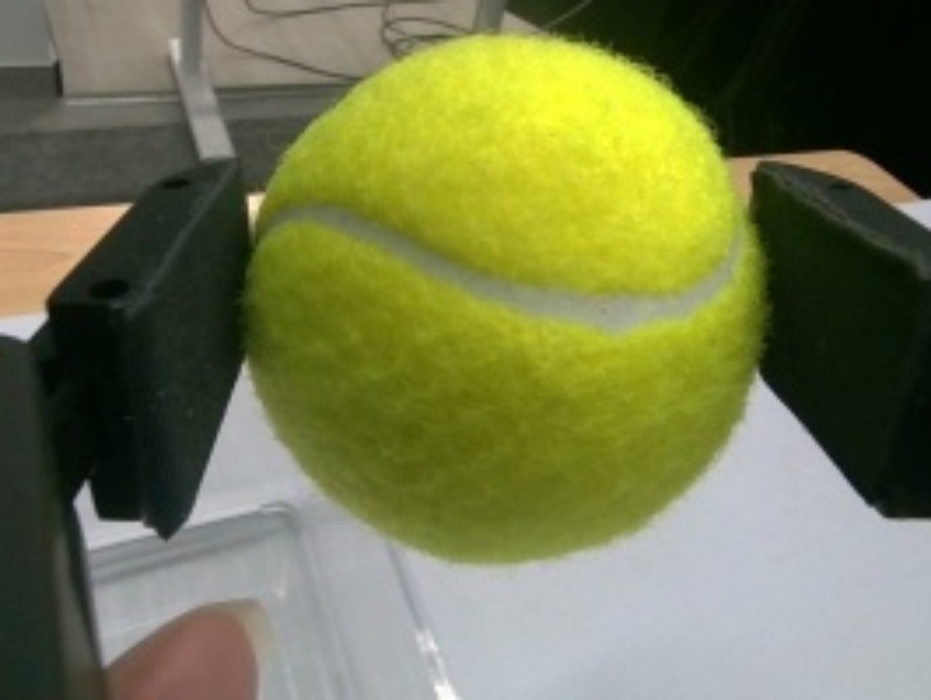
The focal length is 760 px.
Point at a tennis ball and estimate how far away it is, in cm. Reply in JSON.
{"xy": [505, 309], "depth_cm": 6.5}
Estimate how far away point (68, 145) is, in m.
1.588
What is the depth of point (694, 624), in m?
0.279
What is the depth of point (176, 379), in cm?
7.7
